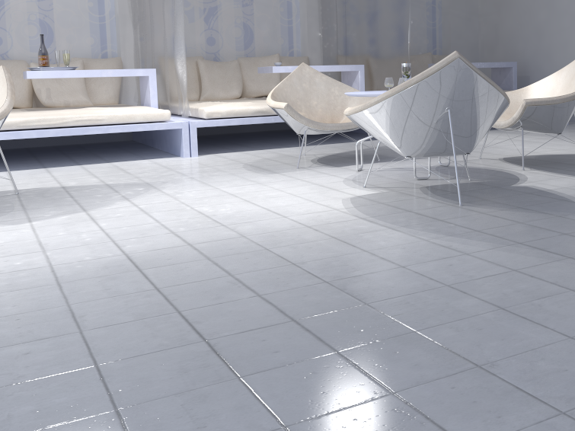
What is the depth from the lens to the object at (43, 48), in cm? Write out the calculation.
Opposite edges: (41, 33), (44, 67)
Real size across the view ≈ 29.5 cm
Size in pixels = √((44 - 41)² + (67 - 33)²) = 34 px
Focal length ≈ 680 px
Depth = focal length × real size / size in pixels = 680 × 29.5 / 34 = 590.0 cm
